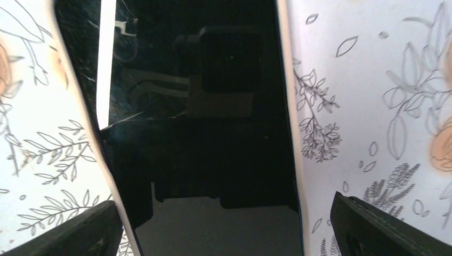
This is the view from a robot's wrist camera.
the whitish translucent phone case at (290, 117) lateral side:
Right
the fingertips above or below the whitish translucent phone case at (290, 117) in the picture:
Below
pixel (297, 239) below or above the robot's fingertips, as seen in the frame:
Below
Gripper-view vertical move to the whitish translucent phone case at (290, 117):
Up
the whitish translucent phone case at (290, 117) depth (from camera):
4 in
